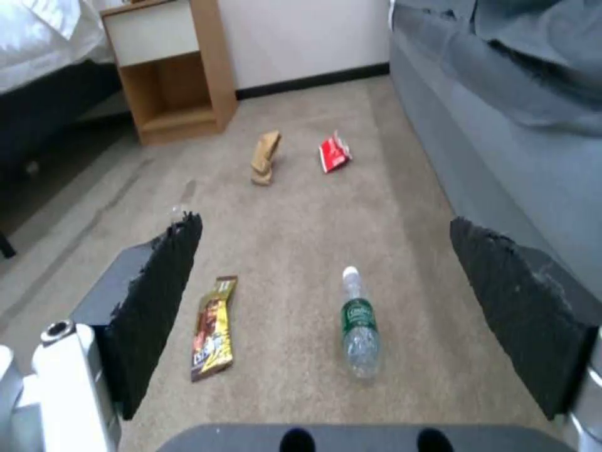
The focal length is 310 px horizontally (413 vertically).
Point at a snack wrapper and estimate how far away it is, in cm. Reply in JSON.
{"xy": [213, 328], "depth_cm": 59.7}
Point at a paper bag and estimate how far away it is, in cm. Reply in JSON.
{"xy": [264, 157], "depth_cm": 99.6}
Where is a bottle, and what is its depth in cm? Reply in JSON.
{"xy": [360, 324], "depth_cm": 48.7}
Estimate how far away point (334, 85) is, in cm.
167.5
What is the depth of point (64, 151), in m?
1.63
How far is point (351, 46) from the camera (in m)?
1.60
